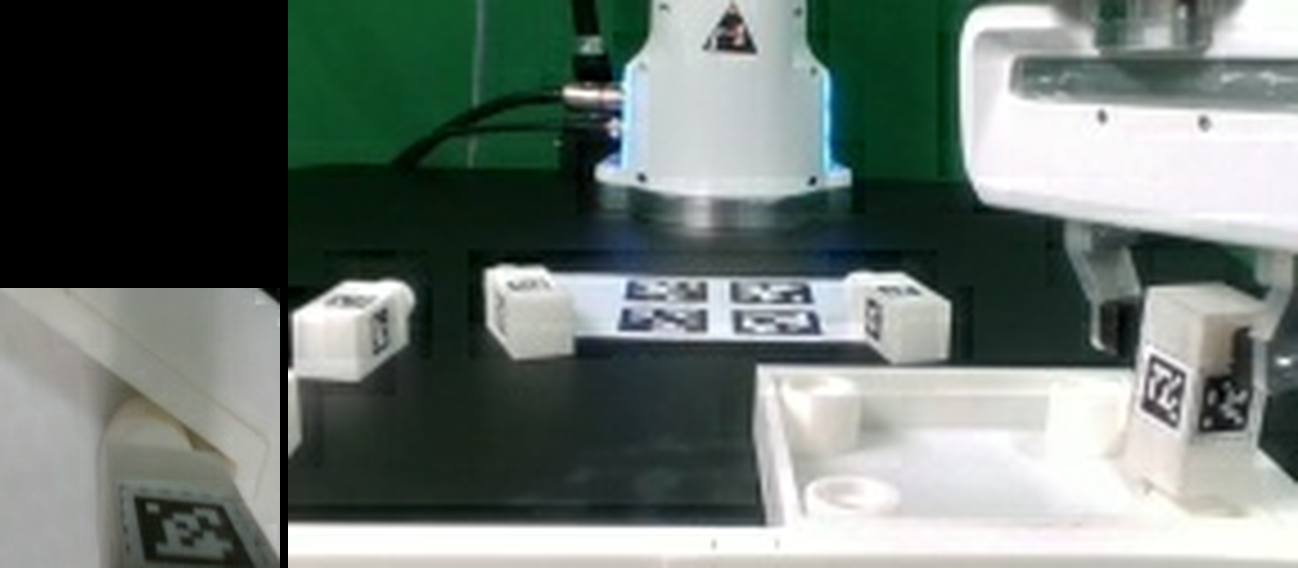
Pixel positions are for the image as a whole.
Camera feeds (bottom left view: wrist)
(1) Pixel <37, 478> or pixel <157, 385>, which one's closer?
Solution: Pixel <157, 385>
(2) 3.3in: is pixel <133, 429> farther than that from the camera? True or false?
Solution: True
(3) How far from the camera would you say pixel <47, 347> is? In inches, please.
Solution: Around 5.6in
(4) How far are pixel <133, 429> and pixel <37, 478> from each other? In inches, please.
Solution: Around 1.5in
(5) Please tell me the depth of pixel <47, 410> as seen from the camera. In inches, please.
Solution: Around 5.7in
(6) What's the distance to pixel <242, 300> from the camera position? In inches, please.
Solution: Around 4.6in
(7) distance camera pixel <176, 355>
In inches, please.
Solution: Around 4.7in
